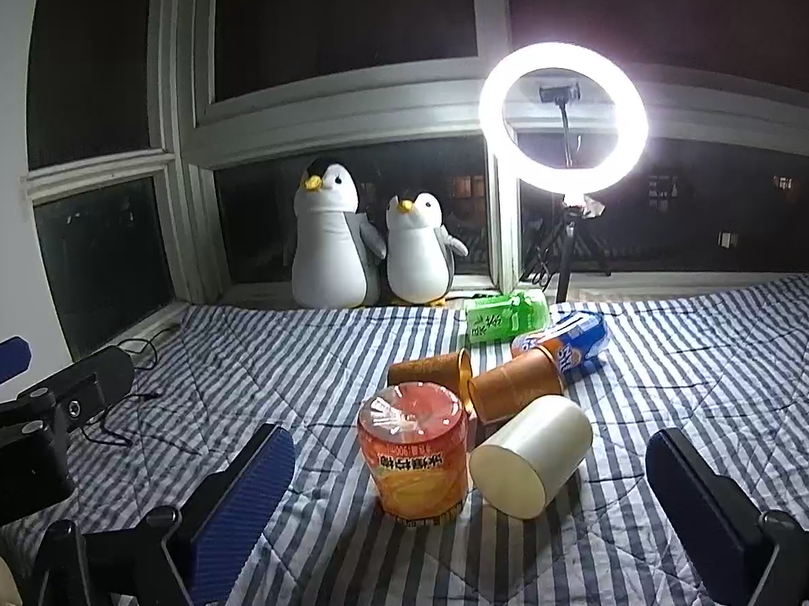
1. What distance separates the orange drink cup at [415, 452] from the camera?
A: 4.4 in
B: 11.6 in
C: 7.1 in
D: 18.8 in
B
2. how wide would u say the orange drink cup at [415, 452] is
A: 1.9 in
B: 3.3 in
B
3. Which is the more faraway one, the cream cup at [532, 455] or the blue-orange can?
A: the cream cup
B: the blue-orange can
B
